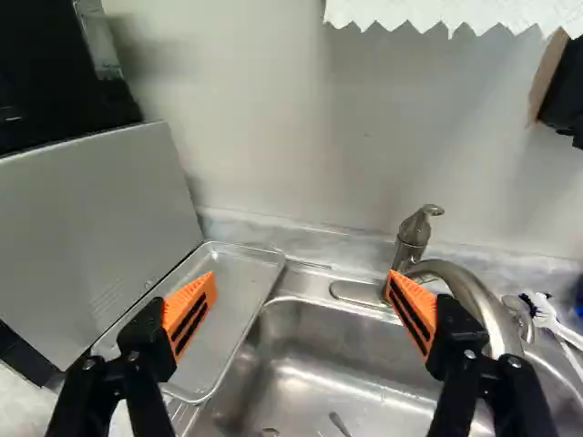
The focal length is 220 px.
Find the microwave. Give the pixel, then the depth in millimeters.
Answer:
(100, 218), 333 millimeters

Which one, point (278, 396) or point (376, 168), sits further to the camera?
point (278, 396)

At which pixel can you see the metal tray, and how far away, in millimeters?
[228,314], 420 millimeters

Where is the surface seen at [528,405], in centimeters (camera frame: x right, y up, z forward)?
(9.1, -7.0, 8.1)

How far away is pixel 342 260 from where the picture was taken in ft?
1.74

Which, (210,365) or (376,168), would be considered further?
(376,168)

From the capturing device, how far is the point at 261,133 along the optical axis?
0.45 m

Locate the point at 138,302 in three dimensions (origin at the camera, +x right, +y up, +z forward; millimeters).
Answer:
(-314, -147, 422)

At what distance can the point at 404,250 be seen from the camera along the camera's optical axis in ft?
1.19

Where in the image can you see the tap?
(478, 305)

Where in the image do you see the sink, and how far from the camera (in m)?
[319,350], 0.497 m

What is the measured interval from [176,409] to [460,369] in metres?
0.37

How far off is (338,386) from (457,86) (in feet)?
2.03

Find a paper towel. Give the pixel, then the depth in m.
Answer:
(437,11), 0.157 m

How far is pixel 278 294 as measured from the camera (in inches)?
18.37

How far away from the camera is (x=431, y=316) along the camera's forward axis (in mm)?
124

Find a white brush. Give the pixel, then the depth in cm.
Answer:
[545, 314], 37.1 cm

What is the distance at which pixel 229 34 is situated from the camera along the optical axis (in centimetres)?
37.1

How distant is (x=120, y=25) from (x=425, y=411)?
3.243 feet

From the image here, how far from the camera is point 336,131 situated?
1.342 ft

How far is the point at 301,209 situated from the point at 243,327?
27.9cm

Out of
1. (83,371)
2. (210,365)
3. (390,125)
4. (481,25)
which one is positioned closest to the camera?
(83,371)

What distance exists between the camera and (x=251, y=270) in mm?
520
